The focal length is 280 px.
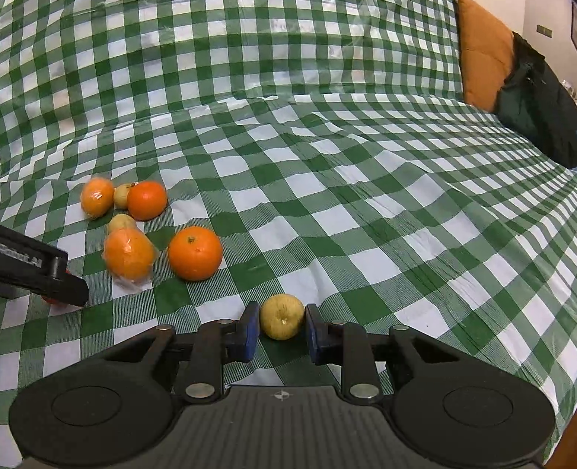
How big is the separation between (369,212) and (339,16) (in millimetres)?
502

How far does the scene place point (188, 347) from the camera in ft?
0.28

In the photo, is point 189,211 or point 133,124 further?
point 133,124

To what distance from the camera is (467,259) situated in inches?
8.12

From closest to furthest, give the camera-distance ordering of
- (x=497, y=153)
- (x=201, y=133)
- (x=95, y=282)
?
(x=95, y=282) → (x=201, y=133) → (x=497, y=153)

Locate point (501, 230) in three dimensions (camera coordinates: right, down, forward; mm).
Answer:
(218, -6, 224)

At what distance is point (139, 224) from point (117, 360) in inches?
7.17

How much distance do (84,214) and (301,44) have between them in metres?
0.49

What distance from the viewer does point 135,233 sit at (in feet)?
0.57

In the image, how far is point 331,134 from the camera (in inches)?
14.52

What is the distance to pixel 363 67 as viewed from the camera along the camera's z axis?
0.54 metres

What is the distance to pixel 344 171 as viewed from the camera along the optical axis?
0.979 ft

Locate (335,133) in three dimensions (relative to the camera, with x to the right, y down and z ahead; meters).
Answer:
(0.066, -0.140, 0.368)

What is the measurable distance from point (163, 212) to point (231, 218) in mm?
65

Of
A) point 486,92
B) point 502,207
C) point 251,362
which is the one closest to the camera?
point 251,362

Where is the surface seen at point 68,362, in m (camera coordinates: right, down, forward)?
(-0.140, 0.080, 0.122)

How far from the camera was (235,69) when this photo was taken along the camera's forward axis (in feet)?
1.49

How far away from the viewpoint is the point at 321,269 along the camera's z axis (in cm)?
19.2

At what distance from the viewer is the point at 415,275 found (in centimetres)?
19.4

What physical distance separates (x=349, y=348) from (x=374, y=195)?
0.22 m

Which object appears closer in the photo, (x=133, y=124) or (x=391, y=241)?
(x=391, y=241)

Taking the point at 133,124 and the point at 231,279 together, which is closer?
the point at 231,279

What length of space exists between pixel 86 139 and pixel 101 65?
15.3cm
